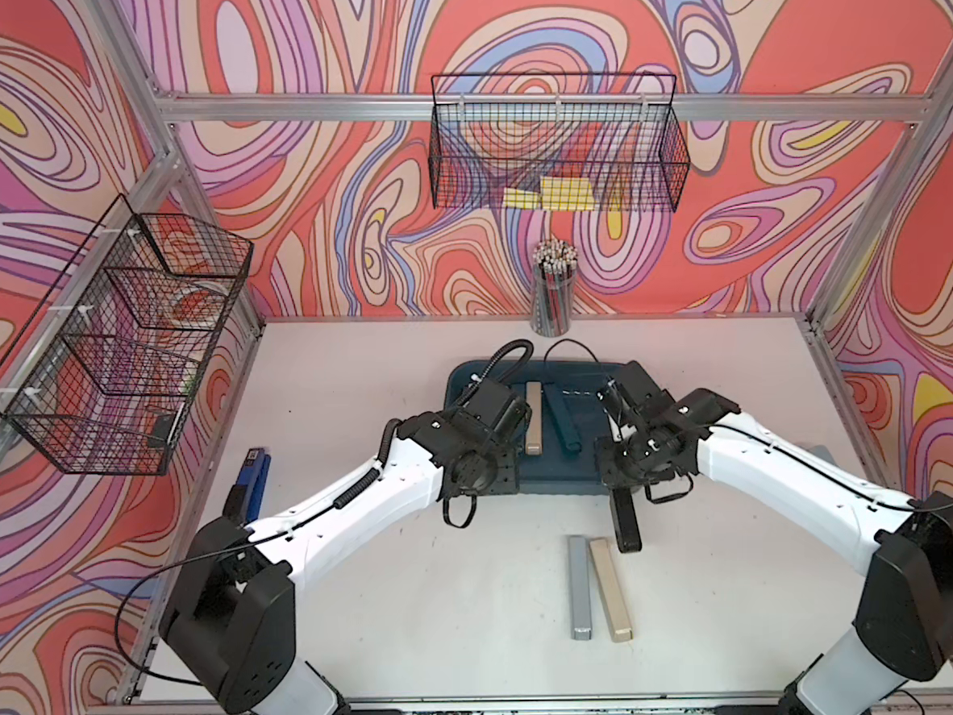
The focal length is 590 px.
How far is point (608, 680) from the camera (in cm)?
79.7
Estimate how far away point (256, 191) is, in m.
1.03
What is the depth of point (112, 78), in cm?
83.0
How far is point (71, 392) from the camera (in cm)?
70.5
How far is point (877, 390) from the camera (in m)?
1.08
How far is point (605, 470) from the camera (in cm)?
76.1
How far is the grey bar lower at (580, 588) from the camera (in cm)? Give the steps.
Real size ≈ 14.5 cm
Edges: (579, 534), (581, 641)
Apparent size = √((581 − 579)² + (641 − 534)²) = 107 px
Depth = focal length × real size / apparent size = 590 × 14.5 / 107 = 80.0 cm
